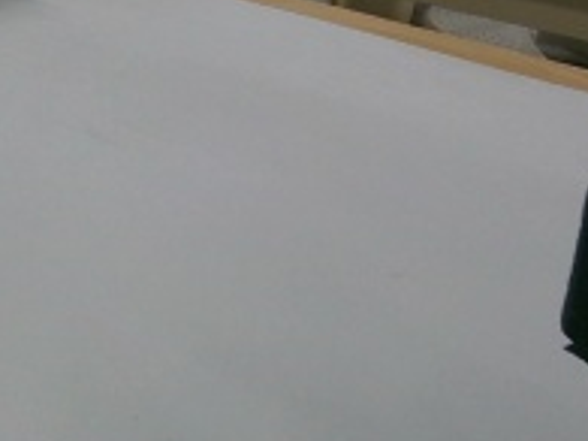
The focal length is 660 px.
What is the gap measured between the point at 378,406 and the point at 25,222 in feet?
0.477

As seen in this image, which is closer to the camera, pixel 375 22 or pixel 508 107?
pixel 508 107

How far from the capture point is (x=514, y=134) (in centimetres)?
34.9

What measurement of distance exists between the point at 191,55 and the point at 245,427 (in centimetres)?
25.7

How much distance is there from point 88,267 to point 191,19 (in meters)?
0.256

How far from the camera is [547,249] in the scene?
10.81 inches

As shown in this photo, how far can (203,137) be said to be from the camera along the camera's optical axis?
0.312 m

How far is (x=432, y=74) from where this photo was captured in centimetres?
39.9

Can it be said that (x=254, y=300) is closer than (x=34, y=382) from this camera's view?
No

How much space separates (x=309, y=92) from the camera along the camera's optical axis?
0.362 metres

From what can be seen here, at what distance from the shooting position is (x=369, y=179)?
0.980ft

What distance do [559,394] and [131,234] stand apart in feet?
0.500

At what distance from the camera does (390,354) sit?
0.717 feet

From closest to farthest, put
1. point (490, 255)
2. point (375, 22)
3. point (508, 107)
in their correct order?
point (490, 255)
point (508, 107)
point (375, 22)

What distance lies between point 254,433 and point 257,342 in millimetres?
33

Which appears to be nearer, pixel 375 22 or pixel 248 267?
pixel 248 267

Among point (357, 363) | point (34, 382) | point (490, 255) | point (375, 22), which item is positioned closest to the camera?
point (34, 382)

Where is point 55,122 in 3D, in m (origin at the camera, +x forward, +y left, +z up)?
(0.307, 0.117, 0.048)

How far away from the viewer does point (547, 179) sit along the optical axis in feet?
1.037

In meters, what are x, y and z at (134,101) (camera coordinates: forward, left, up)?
(0.332, 0.084, 0.062)

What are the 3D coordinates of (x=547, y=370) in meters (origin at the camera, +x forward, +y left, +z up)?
(0.223, -0.078, -0.046)

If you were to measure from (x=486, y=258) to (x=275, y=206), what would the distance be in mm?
83

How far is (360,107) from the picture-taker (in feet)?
1.167
